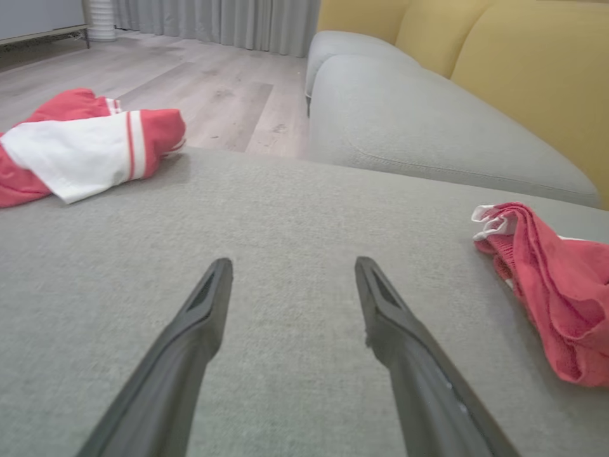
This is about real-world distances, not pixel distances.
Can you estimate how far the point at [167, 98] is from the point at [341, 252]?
roughly 174.4 centimeters
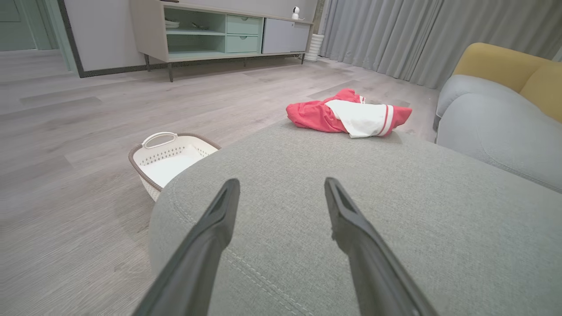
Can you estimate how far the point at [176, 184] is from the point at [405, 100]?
roughly 251.7 centimeters
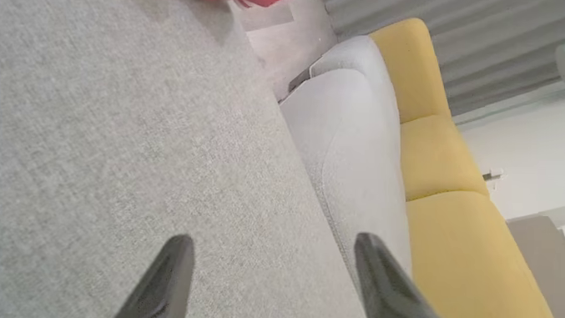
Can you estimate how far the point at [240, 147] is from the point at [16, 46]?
roughly 15.0 centimeters
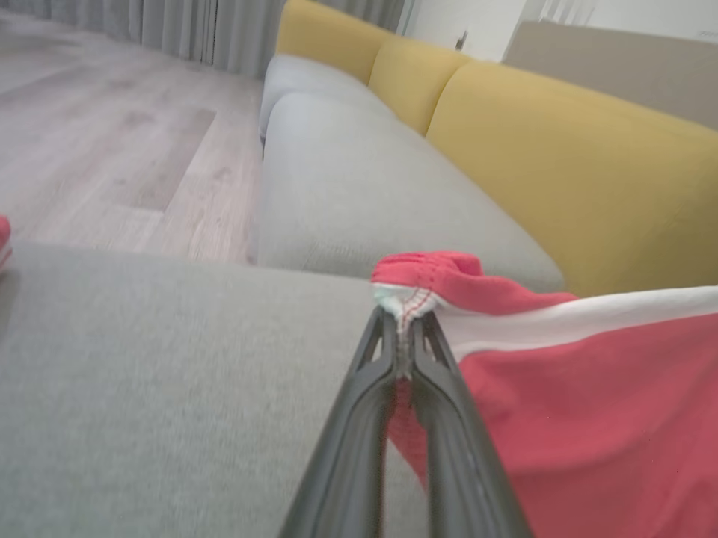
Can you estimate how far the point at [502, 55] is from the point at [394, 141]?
roughly 105.8 centimeters
